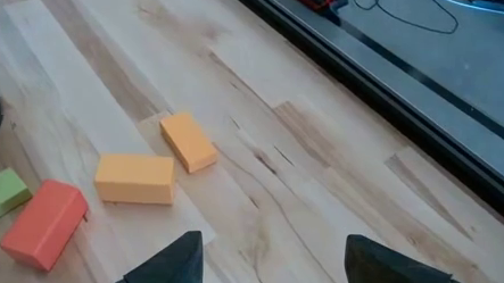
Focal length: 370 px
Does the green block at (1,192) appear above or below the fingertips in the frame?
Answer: Above
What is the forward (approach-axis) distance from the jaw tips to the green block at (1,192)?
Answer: Around 17.7 cm
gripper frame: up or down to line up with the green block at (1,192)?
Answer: Down
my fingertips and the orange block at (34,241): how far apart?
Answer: Around 21.7 cm
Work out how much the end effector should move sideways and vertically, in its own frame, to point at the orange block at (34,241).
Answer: 15.8 cm to the left, 7.2 cm down
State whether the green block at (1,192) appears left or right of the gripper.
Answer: Left
